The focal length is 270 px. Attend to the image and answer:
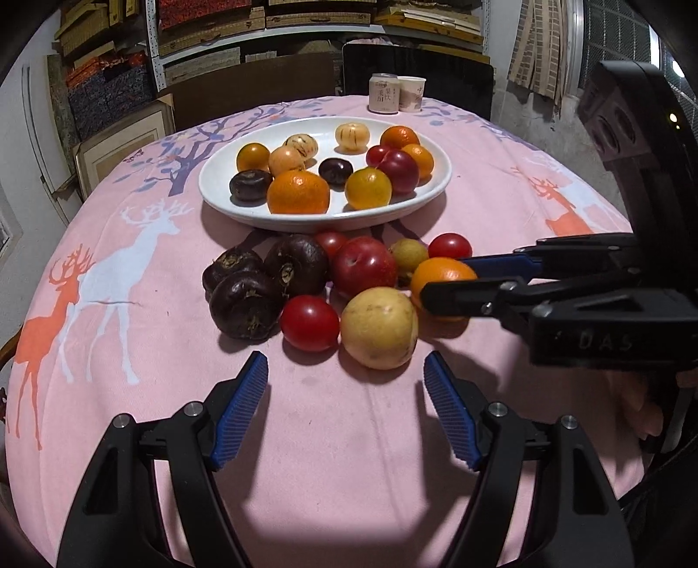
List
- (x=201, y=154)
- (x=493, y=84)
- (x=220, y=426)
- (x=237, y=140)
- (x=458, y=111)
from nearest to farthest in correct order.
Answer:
(x=220, y=426), (x=237, y=140), (x=201, y=154), (x=458, y=111), (x=493, y=84)

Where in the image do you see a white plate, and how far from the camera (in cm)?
[441, 184], 19.8 cm

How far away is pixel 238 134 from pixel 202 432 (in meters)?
0.504

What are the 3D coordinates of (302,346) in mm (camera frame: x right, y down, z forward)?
(-21, 29, 131)

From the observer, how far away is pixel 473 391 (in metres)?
0.083

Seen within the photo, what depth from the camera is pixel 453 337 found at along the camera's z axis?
14.7 cm

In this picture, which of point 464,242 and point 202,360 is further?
point 464,242

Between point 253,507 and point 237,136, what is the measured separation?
520 millimetres

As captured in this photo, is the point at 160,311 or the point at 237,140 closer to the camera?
the point at 160,311

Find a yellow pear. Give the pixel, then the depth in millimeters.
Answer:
[378, 328], 113 millimeters

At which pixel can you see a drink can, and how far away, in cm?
(383,93), 44.1 cm

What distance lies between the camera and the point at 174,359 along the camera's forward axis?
13.6cm

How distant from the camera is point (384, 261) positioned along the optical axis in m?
0.144

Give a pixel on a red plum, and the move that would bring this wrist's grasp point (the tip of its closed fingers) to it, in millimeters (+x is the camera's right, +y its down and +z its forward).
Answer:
(363, 265), offset (10, -46, 11)

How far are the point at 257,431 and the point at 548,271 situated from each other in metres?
0.182

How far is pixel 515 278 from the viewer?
0.100 m

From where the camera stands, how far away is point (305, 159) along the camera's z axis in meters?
0.258

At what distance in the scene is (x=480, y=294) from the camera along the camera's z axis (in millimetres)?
108

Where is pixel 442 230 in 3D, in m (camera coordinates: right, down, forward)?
(0.081, -0.049, 0.212)

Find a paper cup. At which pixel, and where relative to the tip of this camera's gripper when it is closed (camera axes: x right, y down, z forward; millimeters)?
(411, 93), offset (144, -458, 329)

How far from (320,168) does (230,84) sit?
4.035ft

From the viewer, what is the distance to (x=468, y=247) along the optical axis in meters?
0.165
